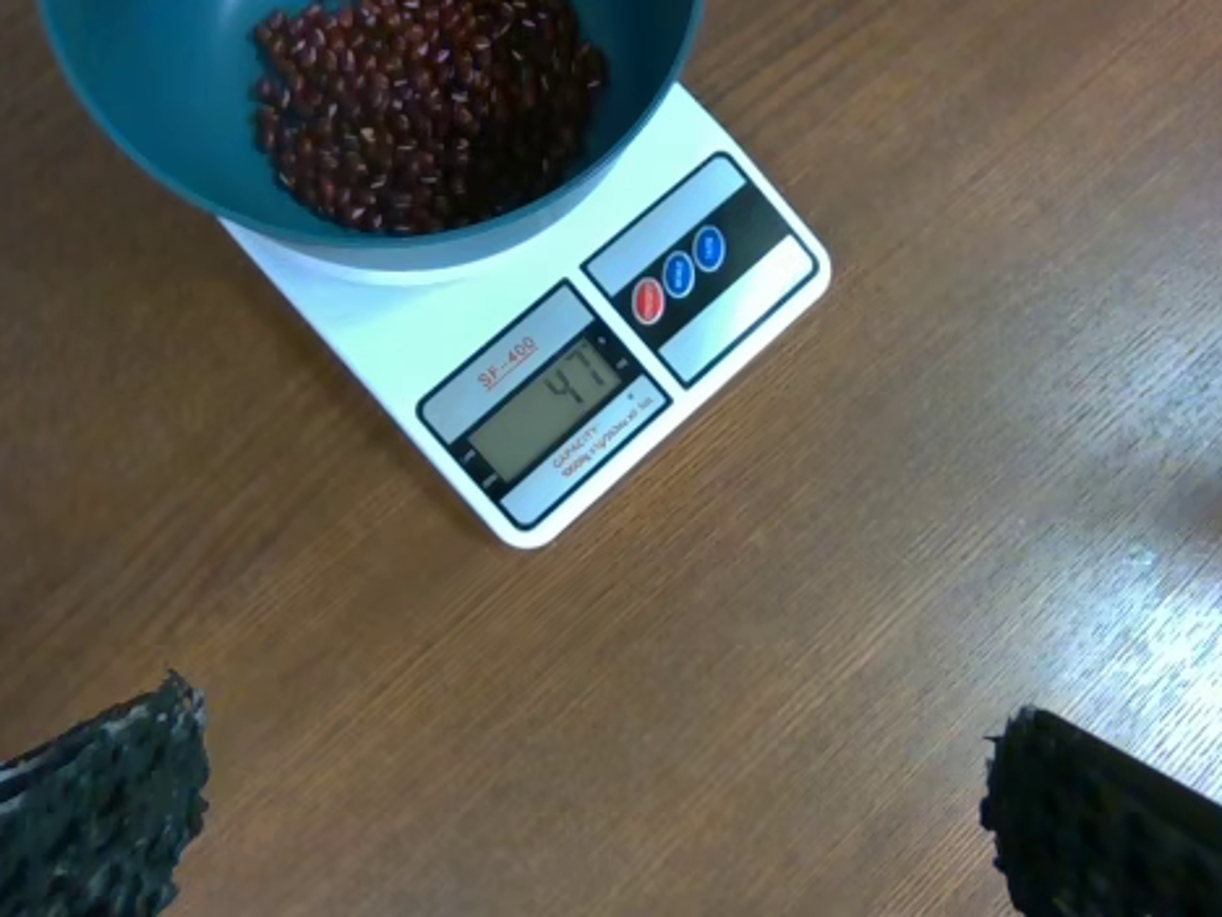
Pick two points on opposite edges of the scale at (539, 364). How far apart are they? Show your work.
Physical span ~ 15.2 cm
Opposite edges: (374, 394), (699, 107)
Apparent span = sqrt((699 - 374)**2 + (394 - 107)**2) = 434 px
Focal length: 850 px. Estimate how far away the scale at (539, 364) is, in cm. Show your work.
Depth = focal length * physical span / apparent span = 850 * 15.2 / 434 = 29.8 cm
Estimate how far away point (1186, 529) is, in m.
0.315
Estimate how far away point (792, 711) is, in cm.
29.5
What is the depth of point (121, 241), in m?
0.303
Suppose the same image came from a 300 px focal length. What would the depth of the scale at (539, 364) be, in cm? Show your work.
Depth = focal length * physical span / apparent span = 300 * 15.2 / 434 = 10.5 cm
